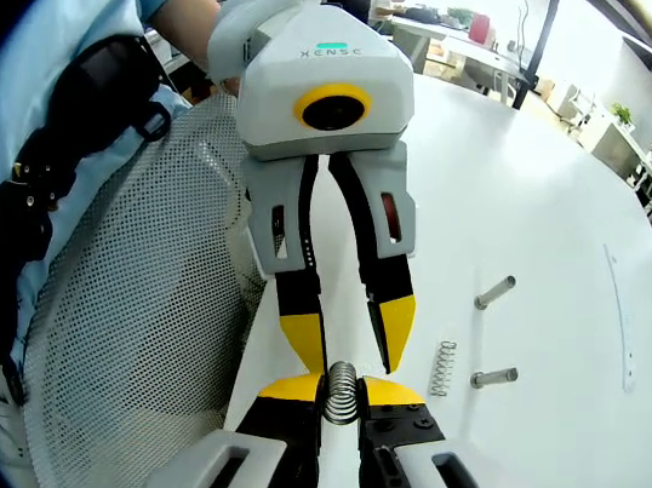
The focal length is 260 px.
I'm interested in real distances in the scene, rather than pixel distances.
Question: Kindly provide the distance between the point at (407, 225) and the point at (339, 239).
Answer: 150 mm

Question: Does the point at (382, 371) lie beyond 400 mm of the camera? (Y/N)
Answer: N

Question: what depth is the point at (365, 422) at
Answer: 69 mm

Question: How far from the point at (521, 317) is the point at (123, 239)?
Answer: 400 mm

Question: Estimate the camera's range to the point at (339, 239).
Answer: 274 mm

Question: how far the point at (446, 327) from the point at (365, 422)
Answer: 187 mm

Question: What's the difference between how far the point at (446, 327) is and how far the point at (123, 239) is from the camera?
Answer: 65 mm

